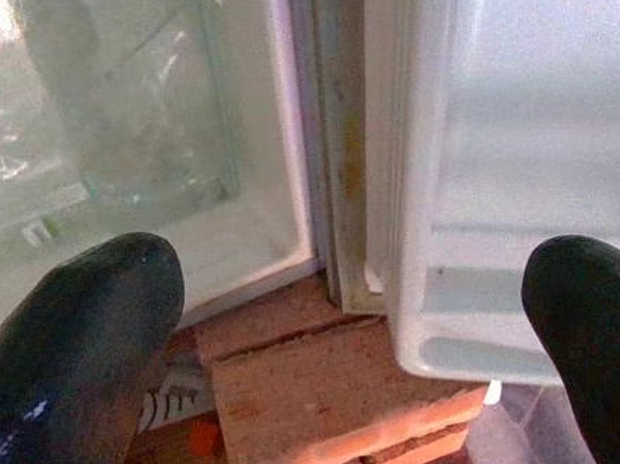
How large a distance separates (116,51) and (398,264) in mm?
229

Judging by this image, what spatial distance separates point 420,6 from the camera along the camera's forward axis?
17.3cm

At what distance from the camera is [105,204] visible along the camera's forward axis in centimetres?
43.9

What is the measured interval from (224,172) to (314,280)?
0.11m

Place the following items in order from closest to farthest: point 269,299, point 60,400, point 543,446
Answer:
point 60,400, point 269,299, point 543,446

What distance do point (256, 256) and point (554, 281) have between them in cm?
35.2

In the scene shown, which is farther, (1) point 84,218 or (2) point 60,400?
(1) point 84,218

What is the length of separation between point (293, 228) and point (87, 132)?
0.524ft

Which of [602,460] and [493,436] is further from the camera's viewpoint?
[493,436]

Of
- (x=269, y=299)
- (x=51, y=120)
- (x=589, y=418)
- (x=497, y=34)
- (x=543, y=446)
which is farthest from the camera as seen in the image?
(x=543, y=446)

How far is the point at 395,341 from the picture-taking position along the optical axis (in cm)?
31.0

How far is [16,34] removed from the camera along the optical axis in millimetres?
332

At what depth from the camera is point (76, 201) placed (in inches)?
16.87

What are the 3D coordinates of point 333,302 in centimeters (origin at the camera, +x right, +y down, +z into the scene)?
(1.9, 5.5, 45.1)

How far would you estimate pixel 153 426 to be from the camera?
1.940 feet

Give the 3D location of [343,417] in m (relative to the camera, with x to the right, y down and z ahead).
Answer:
(0.024, 0.131, 0.405)

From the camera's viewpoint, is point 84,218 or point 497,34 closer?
point 497,34

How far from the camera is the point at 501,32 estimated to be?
24.7cm

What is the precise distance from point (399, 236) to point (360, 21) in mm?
100

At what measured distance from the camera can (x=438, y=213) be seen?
0.781 ft

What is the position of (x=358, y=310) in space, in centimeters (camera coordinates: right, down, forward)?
(3.7, 5.9, 42.7)

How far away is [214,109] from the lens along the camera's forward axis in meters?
0.42

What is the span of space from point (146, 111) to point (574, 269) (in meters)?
0.36
